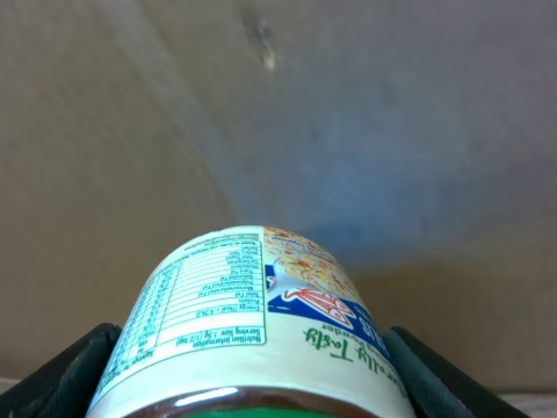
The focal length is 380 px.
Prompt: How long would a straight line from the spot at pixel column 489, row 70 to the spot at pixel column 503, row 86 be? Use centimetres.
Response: 0.7 centimetres

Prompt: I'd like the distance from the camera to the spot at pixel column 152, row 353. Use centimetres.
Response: I'd estimate 6.8 centimetres.

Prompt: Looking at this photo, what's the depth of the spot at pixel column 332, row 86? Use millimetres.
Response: It's roughly 119 millimetres from the lens.

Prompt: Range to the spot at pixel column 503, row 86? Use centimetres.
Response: Maybe 11.1 centimetres.

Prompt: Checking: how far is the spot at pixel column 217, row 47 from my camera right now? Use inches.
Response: Somewhere near 4.6 inches.

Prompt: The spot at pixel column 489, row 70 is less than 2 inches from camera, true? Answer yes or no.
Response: No

